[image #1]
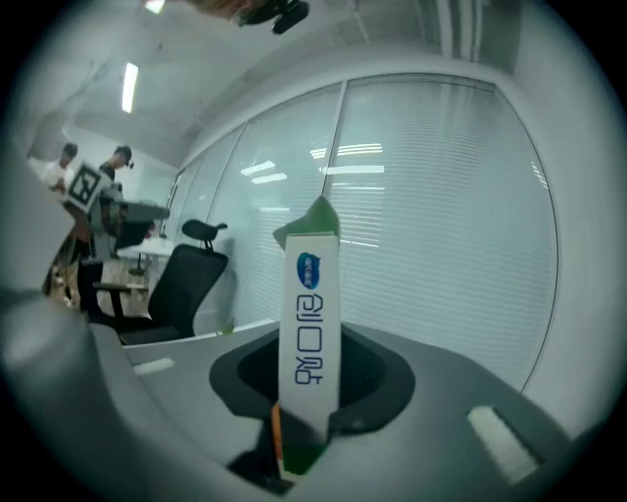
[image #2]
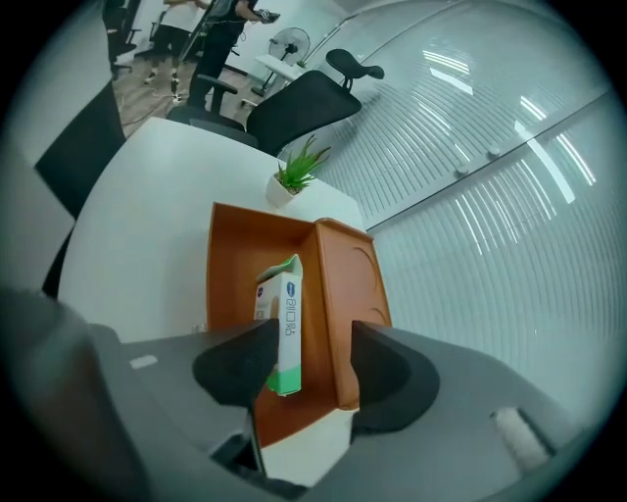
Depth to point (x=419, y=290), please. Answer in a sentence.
The distance from the camera to point (x=419, y=290) is 13.1 inches.
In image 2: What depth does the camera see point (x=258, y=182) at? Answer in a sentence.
The distance from the camera to point (x=258, y=182) is 11.8 inches.
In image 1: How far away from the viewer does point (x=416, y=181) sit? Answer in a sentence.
The scene depth at point (x=416, y=181) is 17.7 inches.
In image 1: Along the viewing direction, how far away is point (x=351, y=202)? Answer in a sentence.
The estimated depth of point (x=351, y=202) from the camera is 22.1 inches.
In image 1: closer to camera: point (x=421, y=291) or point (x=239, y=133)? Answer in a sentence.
Comparing point (x=421, y=291) with point (x=239, y=133), the nearer to the camera is point (x=421, y=291).
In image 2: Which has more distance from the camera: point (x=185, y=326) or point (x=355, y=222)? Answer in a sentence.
Between point (x=185, y=326) and point (x=355, y=222), the one that lies farther from the camera is point (x=355, y=222).
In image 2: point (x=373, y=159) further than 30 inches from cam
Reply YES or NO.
NO
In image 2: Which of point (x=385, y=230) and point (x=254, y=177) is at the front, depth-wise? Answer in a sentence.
Checking point (x=385, y=230) against point (x=254, y=177), the one with less depth is point (x=254, y=177).
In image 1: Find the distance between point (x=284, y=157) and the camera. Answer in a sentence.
From where the picture was taken, point (x=284, y=157) is about 31.3 inches away.
